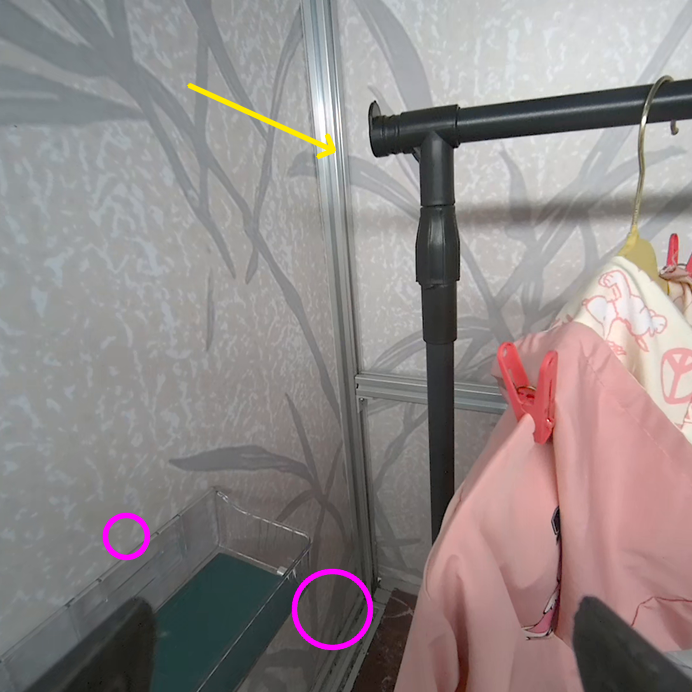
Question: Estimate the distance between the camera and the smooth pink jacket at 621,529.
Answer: The camera is 267 mm from the smooth pink jacket at 621,529.

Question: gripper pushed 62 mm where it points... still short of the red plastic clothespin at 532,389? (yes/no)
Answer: Yes

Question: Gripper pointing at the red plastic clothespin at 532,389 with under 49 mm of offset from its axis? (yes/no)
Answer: No

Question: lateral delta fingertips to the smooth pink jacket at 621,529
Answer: Should be 157 mm right.

